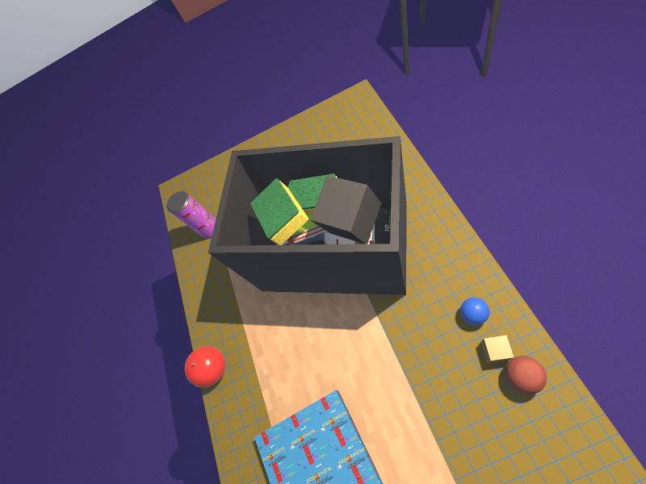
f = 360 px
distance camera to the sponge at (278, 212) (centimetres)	60.1
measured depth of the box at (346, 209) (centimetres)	51.9
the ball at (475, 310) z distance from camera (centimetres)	60.9
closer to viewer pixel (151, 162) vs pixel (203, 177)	pixel (203, 177)
